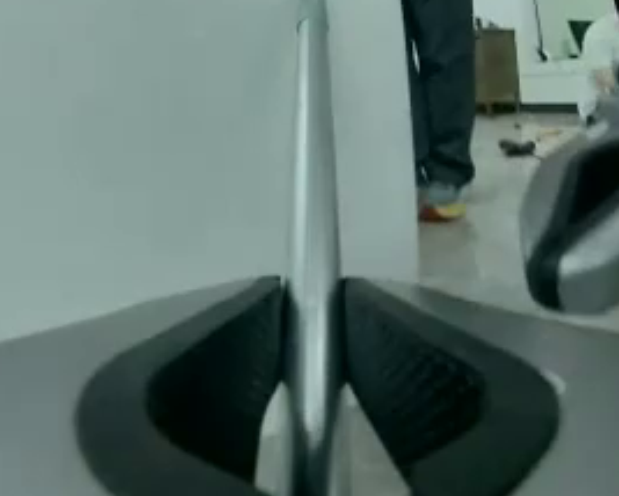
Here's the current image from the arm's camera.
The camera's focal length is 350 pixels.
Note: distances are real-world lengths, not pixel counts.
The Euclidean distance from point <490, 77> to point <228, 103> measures 2.93 metres.
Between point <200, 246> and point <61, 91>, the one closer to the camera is point <61, 91>.
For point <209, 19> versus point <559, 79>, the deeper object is point <559, 79>.
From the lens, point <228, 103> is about 0.25 metres away.
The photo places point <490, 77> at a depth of 2.42 metres.
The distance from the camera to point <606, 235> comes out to 0.09 metres.
